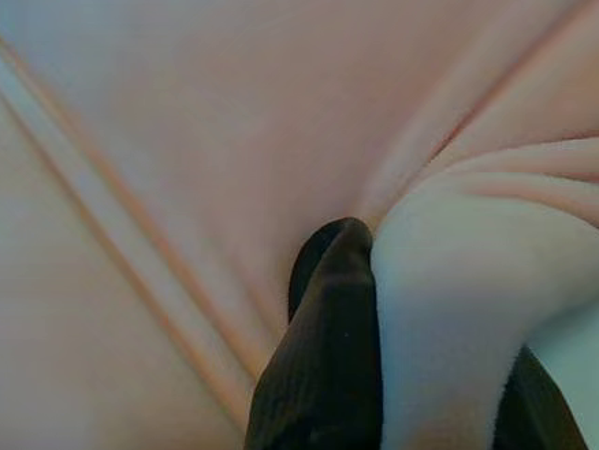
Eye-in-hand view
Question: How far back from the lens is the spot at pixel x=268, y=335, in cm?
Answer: 9.7

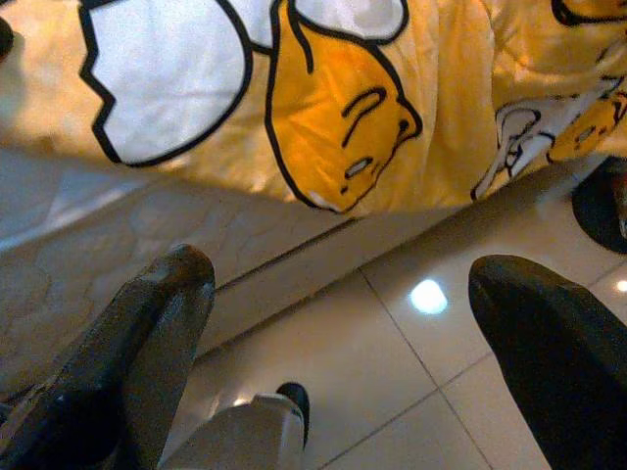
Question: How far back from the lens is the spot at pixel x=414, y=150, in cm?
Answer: 35.0

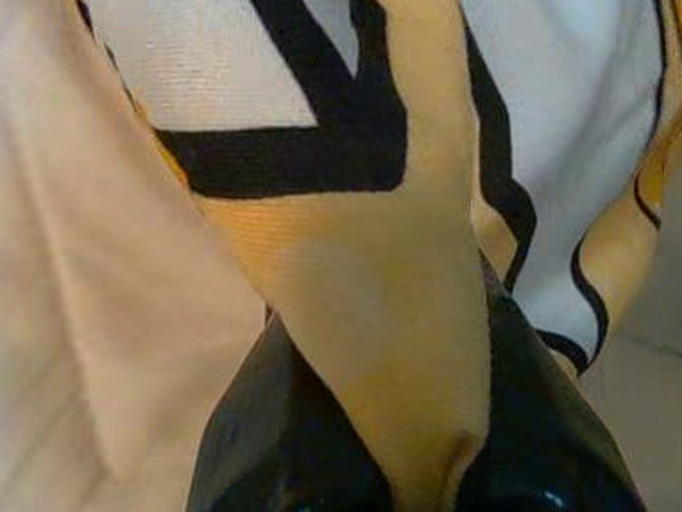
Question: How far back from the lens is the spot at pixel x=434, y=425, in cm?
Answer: 6.1

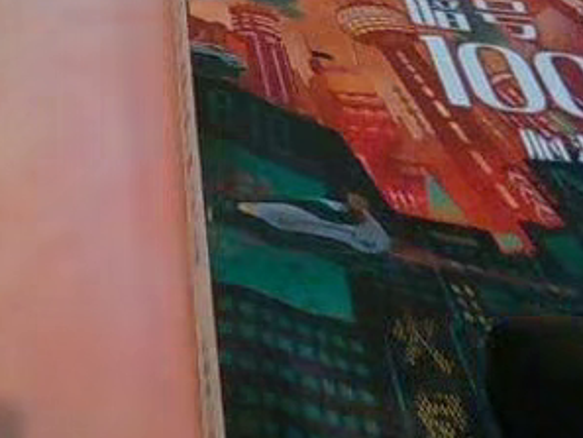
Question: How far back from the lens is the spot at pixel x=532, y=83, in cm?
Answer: 18.4

